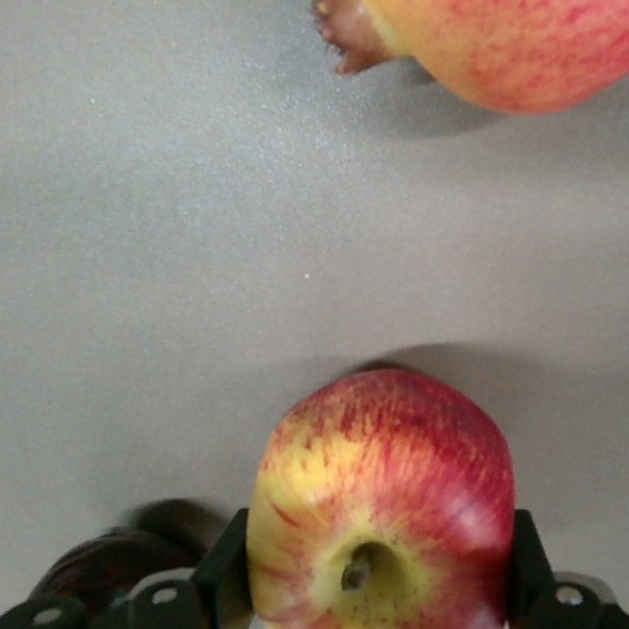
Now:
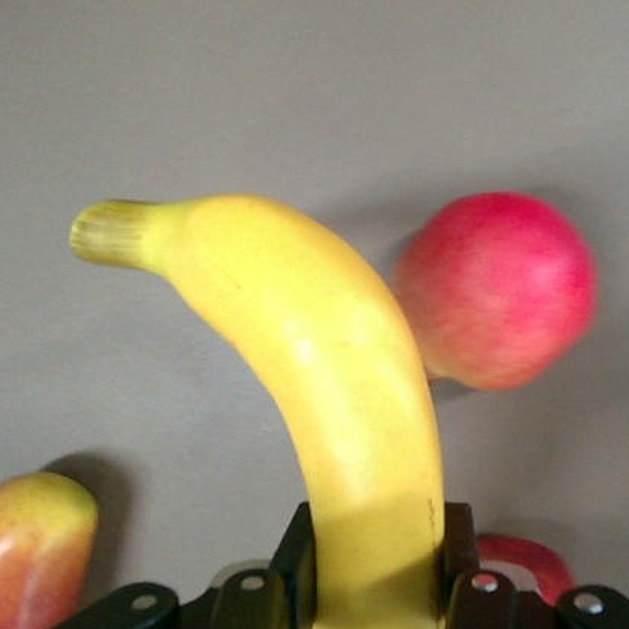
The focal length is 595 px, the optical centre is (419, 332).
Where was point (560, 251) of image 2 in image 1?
out of view
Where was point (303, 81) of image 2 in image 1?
out of view
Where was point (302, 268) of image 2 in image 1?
out of view
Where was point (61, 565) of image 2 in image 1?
out of view
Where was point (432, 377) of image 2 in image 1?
[373, 41]
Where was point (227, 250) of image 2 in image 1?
out of view
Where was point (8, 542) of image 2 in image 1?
out of view
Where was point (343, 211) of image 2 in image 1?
out of view
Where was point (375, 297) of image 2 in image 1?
out of view
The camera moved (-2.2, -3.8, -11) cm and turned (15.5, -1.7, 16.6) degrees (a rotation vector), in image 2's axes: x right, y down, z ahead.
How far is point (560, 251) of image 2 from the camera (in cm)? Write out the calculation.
Match in image 1: out of view, so can't triangulate
Depth: about 20.6 cm
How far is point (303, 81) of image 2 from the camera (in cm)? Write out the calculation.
Match in image 1: out of view, so can't triangulate
Depth: about 26.9 cm
